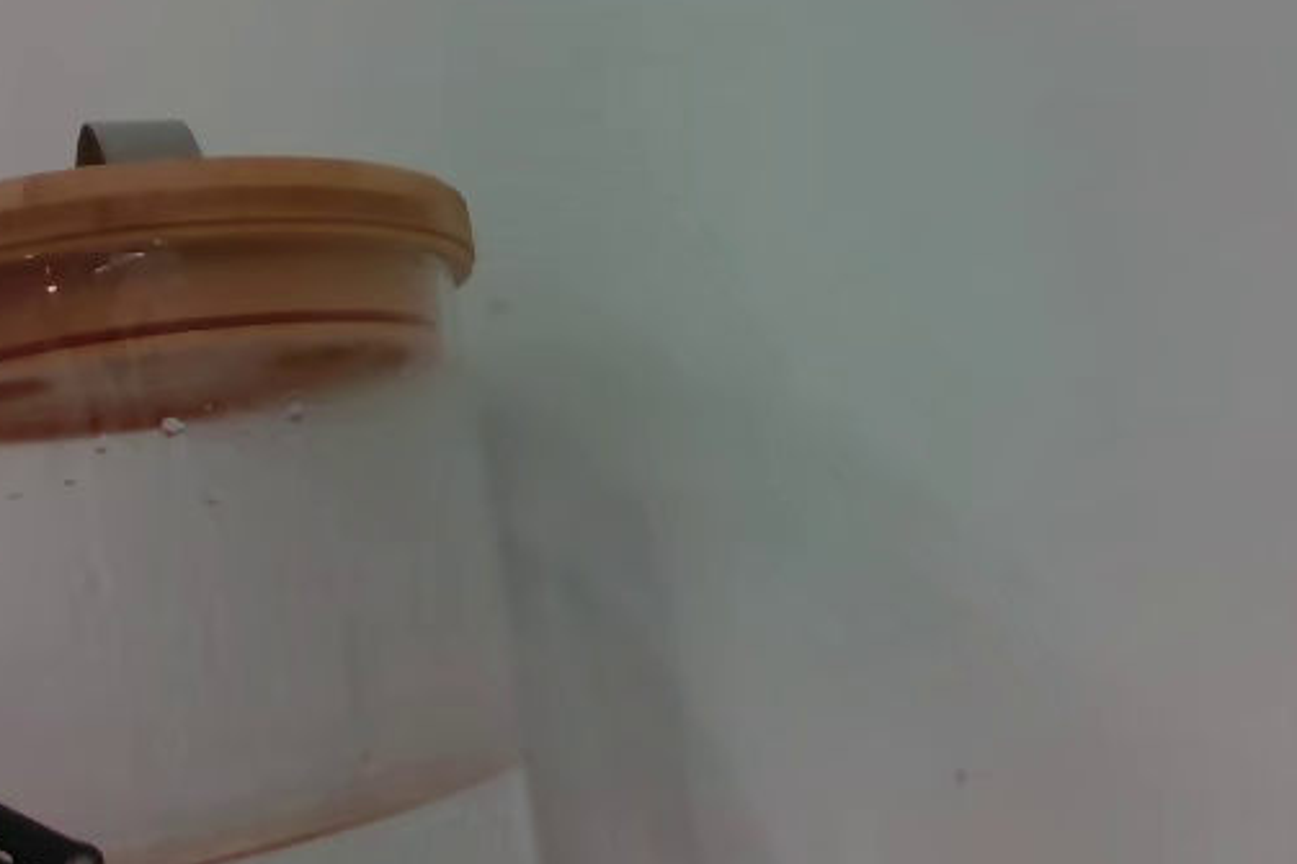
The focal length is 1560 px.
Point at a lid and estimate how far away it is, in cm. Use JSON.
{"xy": [135, 295], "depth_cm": 29.8}
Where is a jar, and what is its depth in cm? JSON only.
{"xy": [158, 566], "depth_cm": 30.7}
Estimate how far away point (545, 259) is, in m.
0.46
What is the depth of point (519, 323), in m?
0.46
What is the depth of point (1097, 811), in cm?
39.0
